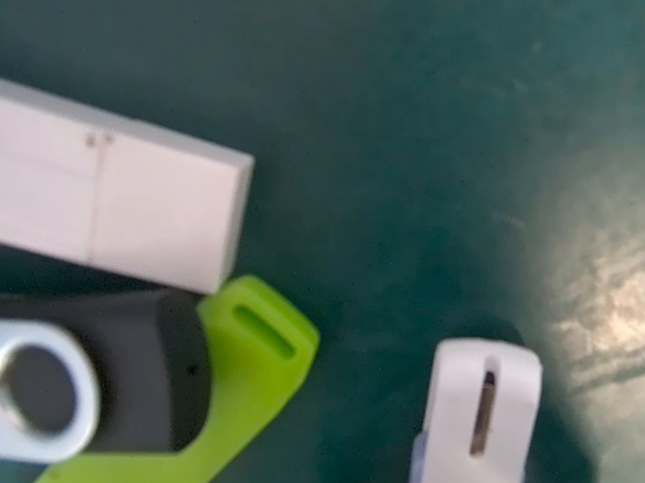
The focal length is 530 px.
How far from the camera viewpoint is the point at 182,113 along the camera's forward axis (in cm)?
7.9

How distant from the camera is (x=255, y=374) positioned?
8.3cm

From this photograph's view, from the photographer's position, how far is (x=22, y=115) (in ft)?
0.247

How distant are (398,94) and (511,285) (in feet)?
0.106

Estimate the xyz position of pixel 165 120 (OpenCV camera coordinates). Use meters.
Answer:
(-0.020, -0.016, 0.080)

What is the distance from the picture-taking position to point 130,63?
0.077m

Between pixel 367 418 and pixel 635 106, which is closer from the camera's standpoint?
pixel 635 106

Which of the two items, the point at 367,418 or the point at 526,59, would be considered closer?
the point at 526,59

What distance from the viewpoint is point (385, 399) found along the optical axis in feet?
0.297

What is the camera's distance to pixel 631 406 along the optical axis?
8.3cm

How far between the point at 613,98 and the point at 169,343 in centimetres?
6.5

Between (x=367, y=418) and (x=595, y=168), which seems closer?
(x=595, y=168)

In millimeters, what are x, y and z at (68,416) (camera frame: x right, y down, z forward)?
(-29, 19, 78)

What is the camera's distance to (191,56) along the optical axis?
75mm

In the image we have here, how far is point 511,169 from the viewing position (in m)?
0.072

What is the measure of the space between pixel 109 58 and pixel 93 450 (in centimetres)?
4.7

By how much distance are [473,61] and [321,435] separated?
0.204 feet

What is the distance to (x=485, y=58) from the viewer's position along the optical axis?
0.067m

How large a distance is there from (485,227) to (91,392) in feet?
0.173

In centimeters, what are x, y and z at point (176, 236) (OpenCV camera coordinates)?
(-1.8, -0.1, 7.9)
